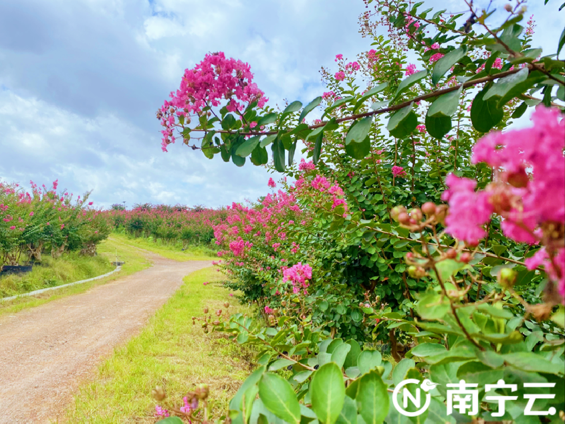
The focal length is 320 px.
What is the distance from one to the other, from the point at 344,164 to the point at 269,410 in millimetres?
2336

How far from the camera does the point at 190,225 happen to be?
1820 centimetres

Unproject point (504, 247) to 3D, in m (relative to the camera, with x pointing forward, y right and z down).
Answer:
(0.84, 0.59, 0.09)

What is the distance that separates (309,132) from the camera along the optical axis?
41.6 inches

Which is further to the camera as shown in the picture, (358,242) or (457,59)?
(358,242)

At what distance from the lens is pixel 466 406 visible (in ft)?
1.42

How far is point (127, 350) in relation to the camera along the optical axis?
11.2ft

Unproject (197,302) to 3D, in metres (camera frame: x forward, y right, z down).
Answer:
(5.61, -1.50, 1.60)

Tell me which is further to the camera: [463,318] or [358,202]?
[358,202]

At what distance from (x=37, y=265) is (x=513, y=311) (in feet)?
31.3

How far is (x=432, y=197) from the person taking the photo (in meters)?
2.40

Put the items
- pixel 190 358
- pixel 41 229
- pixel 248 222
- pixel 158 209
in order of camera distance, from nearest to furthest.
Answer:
pixel 190 358
pixel 248 222
pixel 41 229
pixel 158 209

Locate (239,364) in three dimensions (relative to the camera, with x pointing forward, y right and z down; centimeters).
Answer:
(328, -45, 157)

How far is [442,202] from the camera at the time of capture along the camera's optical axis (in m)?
2.31

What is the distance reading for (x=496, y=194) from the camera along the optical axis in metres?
0.27

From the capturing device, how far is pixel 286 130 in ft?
3.44

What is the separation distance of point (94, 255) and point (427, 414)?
12447 millimetres

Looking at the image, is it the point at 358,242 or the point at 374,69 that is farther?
the point at 374,69

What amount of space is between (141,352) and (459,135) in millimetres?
3588

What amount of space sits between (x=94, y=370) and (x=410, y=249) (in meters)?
3.17

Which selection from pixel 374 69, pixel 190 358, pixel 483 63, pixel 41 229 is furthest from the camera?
pixel 41 229

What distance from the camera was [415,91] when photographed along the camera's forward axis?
2.32 m

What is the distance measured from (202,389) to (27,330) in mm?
5254
